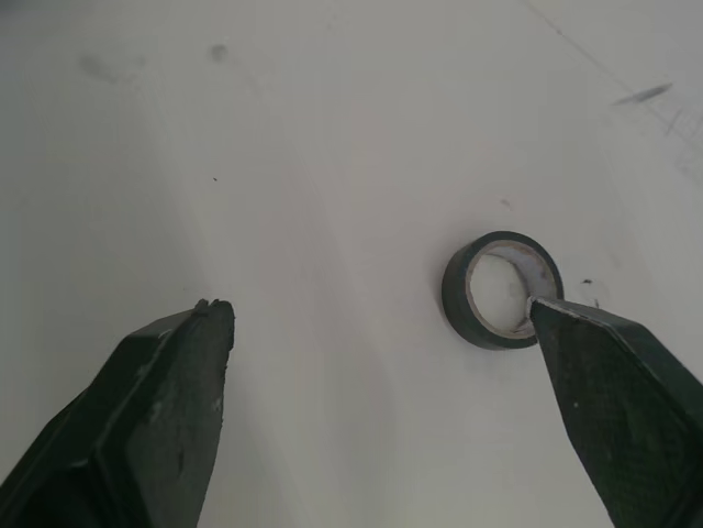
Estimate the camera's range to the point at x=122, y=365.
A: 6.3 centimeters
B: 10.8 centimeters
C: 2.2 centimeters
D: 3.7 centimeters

A

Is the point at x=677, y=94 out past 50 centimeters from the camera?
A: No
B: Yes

A

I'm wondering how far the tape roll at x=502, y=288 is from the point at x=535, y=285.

1.5 centimeters

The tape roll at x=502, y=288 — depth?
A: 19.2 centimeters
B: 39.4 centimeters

A

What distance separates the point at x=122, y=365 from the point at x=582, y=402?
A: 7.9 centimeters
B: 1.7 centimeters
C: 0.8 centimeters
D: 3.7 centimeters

A

